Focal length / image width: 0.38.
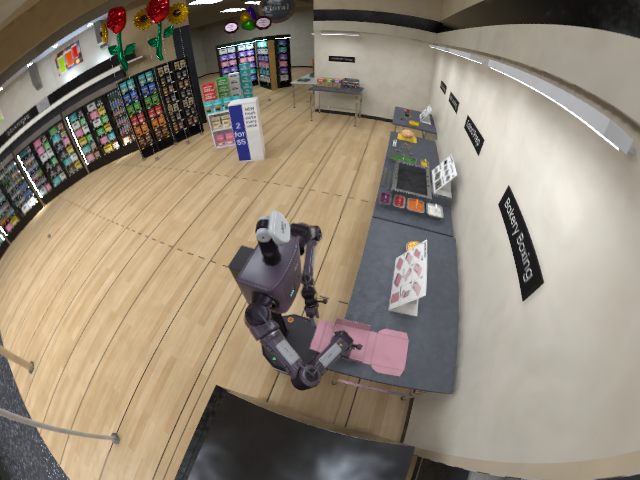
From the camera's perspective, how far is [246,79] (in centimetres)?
595.1

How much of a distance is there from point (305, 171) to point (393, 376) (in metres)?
3.441

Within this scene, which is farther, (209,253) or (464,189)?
(209,253)

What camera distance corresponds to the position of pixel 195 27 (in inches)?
407.82

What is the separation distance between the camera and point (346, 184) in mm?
3691

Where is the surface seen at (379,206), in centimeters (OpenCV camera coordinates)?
(53.4, -30.1, 211.1)

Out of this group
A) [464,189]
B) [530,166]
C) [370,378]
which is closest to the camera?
[530,166]

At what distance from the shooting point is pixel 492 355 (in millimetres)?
852

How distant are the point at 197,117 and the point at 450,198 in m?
6.276

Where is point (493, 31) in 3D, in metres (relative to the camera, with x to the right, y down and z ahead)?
(1.312, -1.577, 0.986)

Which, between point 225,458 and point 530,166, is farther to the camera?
point 530,166

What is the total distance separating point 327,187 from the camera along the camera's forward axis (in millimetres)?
3637

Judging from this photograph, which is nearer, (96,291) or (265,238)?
(265,238)

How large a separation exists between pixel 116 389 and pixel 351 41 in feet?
24.251

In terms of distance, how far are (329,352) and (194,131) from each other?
662.8 cm

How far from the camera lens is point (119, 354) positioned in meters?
1.831

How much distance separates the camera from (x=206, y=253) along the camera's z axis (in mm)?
2798

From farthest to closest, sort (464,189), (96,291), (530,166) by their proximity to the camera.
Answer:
(96,291) > (464,189) > (530,166)

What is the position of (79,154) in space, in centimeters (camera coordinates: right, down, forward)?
(-688.4, -244.7, 412.8)

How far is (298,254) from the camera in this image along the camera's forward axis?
3.387 ft

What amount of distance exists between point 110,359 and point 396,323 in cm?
299.9

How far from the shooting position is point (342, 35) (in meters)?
4.214

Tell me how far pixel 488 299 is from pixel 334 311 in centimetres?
152.1
